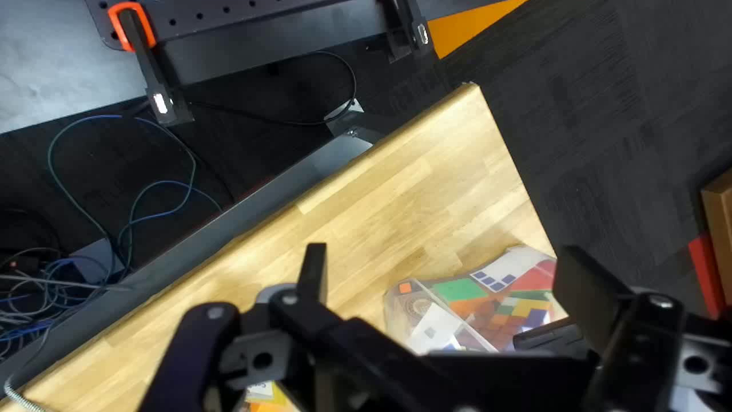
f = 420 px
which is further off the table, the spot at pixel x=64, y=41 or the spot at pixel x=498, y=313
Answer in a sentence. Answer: Of the spot at pixel x=64, y=41 and the spot at pixel x=498, y=313, the spot at pixel x=498, y=313 is higher.
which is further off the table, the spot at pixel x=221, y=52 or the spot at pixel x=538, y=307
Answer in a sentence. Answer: The one that's higher is the spot at pixel x=538, y=307.
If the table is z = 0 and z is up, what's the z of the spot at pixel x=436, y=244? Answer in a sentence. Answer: Relative to the table, the height of the spot at pixel x=436, y=244 is 0.0 cm.
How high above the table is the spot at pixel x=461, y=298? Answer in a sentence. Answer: The spot at pixel x=461, y=298 is 6.6 cm above the table.
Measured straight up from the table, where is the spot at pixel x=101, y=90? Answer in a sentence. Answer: The spot at pixel x=101, y=90 is 4.0 cm above the table.
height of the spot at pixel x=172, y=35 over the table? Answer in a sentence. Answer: Relative to the table, the height of the spot at pixel x=172, y=35 is 6.6 cm.
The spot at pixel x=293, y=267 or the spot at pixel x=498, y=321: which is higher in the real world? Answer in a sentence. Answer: The one that's higher is the spot at pixel x=498, y=321.
